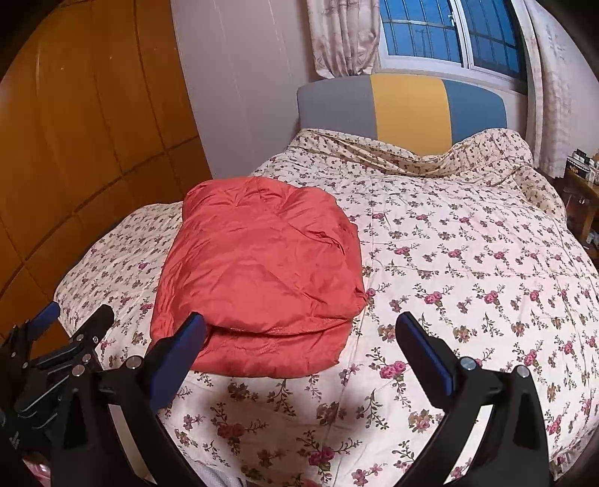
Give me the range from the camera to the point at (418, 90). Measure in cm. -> around 81.3 cm
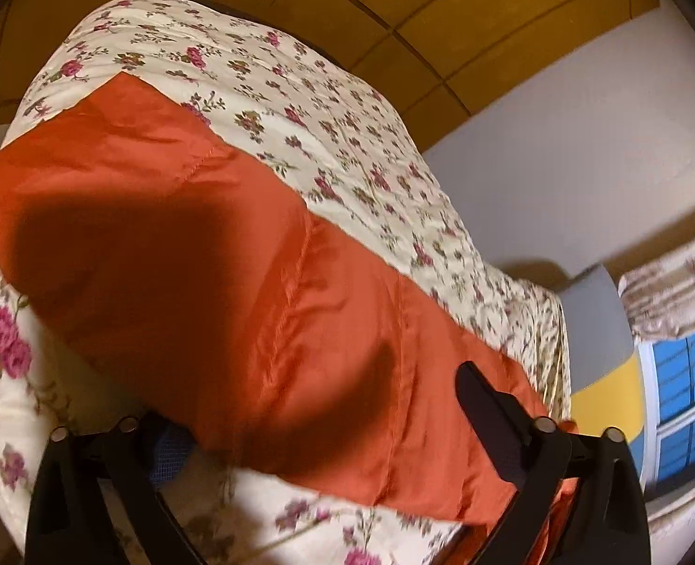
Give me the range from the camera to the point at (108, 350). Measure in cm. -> around 6.5 cm
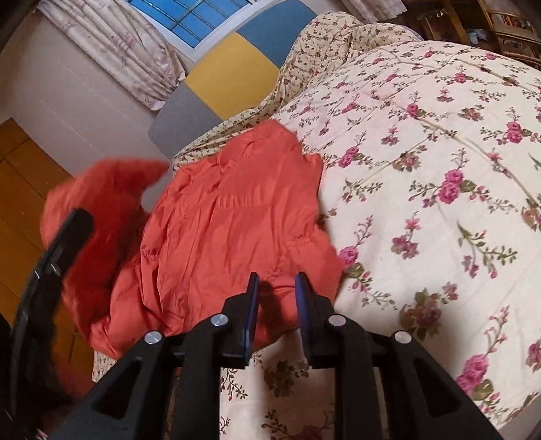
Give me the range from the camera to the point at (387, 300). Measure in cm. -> around 11.6 cm
